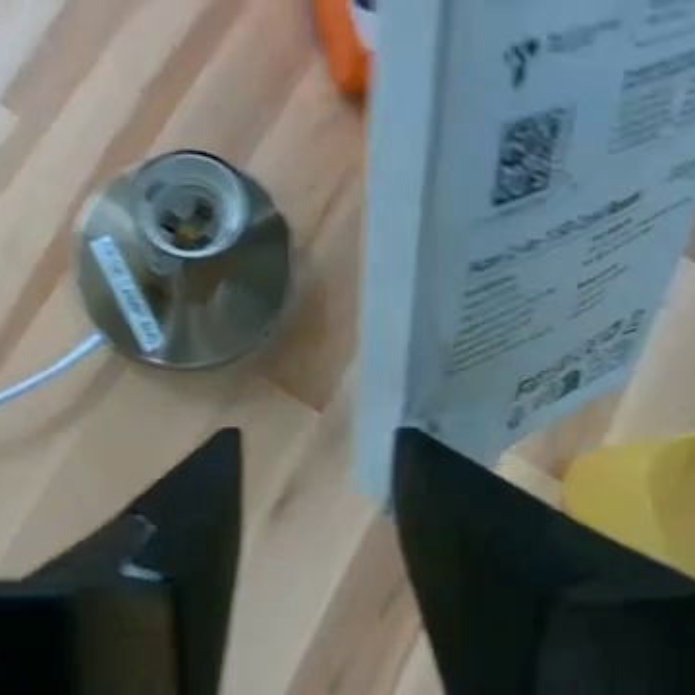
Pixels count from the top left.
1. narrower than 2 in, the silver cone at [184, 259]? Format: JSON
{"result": false}
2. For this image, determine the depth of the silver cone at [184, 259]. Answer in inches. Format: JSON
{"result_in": 8.6}
